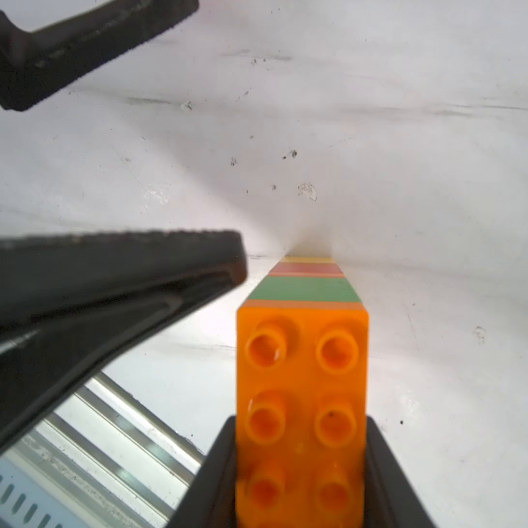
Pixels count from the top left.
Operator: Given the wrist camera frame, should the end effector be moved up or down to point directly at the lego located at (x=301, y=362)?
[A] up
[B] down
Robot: [A] up
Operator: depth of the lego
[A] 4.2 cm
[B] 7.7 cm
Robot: [B] 7.7 cm
